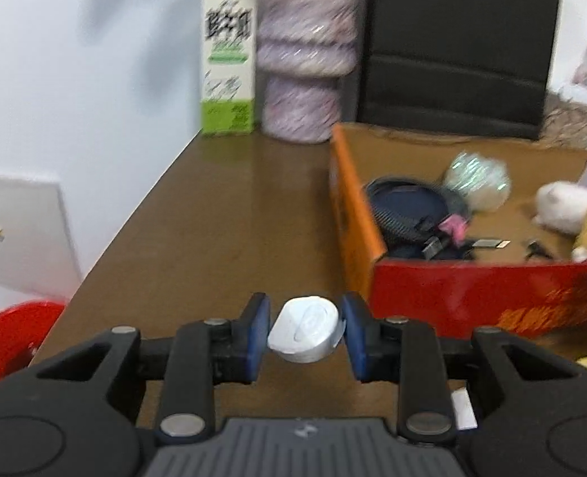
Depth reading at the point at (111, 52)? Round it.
0.62 meters
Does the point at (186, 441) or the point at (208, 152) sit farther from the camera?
the point at (208, 152)
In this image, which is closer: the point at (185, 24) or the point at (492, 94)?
the point at (492, 94)
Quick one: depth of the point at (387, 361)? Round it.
0.10 meters
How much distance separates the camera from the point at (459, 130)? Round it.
0.52 meters
